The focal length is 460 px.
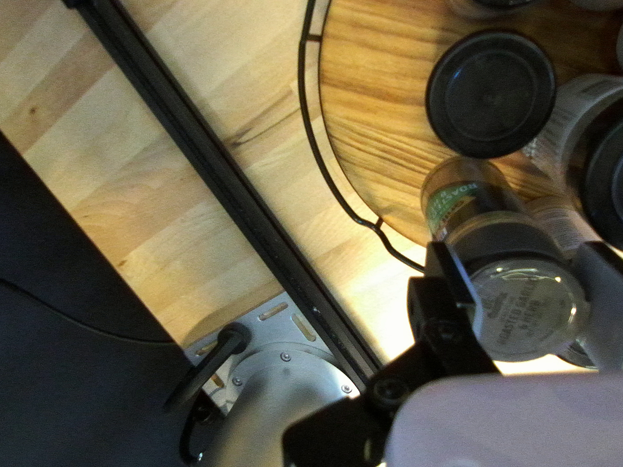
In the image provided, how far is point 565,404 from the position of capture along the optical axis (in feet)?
0.240

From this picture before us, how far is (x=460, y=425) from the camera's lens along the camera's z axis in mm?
72

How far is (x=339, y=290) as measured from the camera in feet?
1.172

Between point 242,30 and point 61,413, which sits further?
point 61,413

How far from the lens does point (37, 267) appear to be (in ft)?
2.268

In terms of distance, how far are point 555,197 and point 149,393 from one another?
65.5 centimetres

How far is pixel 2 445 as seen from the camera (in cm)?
54.1

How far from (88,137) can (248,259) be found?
0.156 metres

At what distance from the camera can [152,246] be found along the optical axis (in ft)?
1.271

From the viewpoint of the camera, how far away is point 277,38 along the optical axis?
0.303 metres

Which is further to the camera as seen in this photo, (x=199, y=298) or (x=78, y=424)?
(x=78, y=424)

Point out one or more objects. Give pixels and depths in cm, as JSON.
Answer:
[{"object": "tilted spice bottle", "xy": [530, 311], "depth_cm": 13.8}]

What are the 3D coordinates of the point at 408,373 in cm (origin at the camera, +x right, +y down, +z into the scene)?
(2.3, 3.3, 10.7)

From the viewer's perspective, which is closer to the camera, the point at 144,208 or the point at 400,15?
the point at 400,15

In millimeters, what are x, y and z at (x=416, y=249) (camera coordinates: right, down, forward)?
(72, 11, 313)

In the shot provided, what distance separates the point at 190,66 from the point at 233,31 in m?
0.041

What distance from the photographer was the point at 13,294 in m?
0.643

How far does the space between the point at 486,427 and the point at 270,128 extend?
280mm
